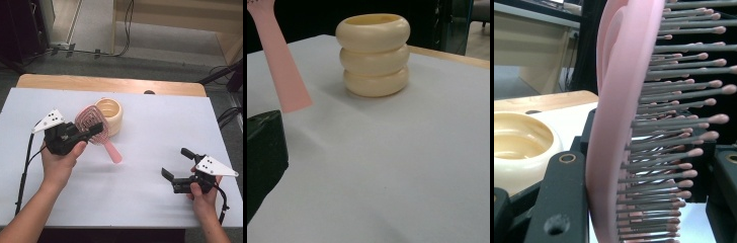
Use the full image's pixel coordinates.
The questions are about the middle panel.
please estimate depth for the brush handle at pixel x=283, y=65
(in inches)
8.4
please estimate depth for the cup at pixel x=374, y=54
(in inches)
11.3
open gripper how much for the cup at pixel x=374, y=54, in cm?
9.8
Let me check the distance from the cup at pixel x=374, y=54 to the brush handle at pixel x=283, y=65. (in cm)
11.8
